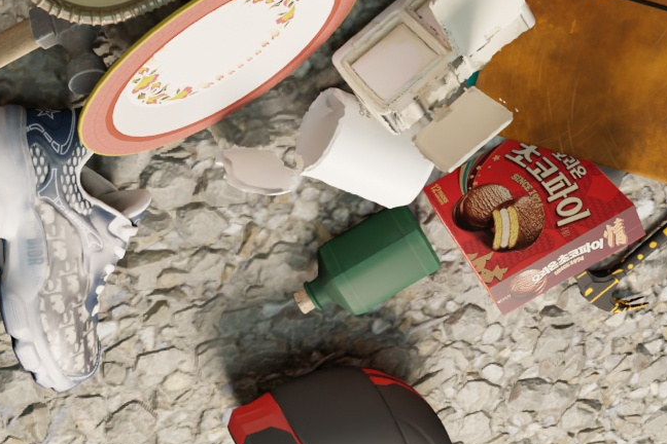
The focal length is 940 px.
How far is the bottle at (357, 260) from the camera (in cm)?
86.0
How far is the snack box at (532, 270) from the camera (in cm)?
81.8
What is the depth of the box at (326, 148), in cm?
78.0
